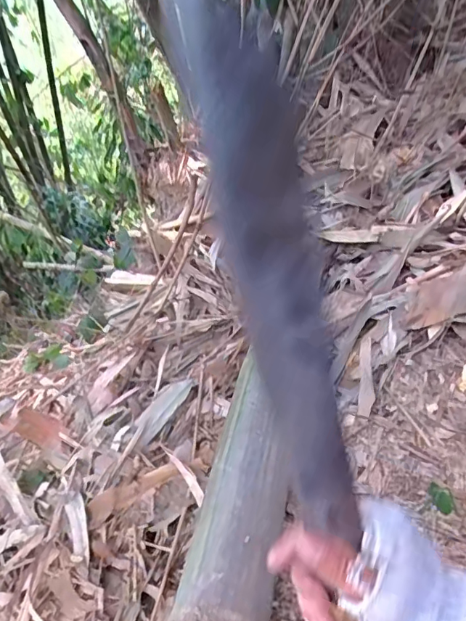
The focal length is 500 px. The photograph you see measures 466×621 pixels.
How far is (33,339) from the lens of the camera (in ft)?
6.460

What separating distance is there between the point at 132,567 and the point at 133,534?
46 mm

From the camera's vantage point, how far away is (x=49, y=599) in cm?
67.1

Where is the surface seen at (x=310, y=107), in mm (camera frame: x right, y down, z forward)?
(294, -767, 1911)

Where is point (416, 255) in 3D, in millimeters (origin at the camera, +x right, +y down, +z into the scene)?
(405, -122, 1093)

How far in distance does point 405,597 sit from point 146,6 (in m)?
2.578

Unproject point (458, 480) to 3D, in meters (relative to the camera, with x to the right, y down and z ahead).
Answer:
(0.309, 0.234, 0.666)

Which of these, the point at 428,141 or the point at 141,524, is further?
the point at 428,141

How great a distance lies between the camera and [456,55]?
69.85 inches

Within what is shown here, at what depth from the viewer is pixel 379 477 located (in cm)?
71.5

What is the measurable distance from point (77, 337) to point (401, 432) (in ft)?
4.602

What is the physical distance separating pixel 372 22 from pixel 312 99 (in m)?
0.304

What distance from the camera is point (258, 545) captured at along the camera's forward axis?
1.816ft

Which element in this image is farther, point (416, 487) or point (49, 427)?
point (49, 427)

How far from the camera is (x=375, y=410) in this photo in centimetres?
79.9

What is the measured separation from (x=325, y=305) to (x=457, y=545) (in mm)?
597

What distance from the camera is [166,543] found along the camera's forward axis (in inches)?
28.77

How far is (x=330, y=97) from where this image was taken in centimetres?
184.1

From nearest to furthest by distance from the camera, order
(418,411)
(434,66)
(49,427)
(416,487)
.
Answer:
(416,487) < (418,411) < (49,427) < (434,66)

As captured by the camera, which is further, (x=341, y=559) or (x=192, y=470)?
(x=192, y=470)

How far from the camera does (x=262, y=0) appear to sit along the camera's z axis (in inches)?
61.15

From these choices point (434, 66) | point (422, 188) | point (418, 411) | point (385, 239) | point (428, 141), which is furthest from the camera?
point (434, 66)

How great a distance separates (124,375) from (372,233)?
2.141 feet
